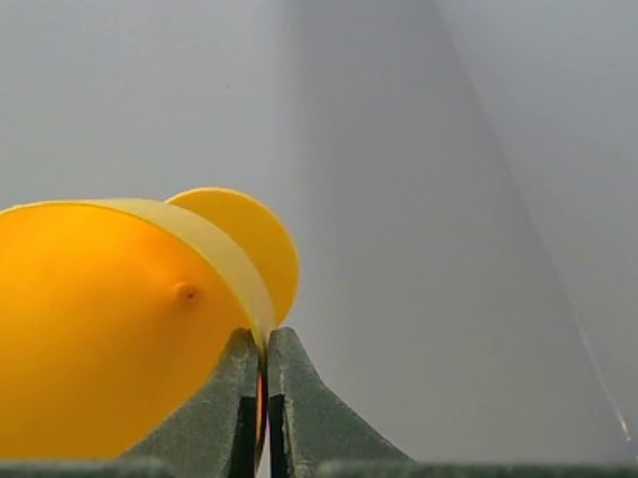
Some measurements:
(1) Of the spot at x=403, y=239 and the spot at x=190, y=465, which one is farther from the camera?
Solution: spot at x=403, y=239
(2) How far does the spot at x=501, y=114 lie from the point of view of this shot in centimetres? Just the number.
Solution: 87.2
(3) Which is closer to where the photo was taken from, the spot at x=570, y=344 or the spot at x=176, y=330?
Solution: spot at x=176, y=330
(4) camera to the spot at x=430, y=413 distance pls
I need it in centimetres. Just the number.
Solution: 84.9
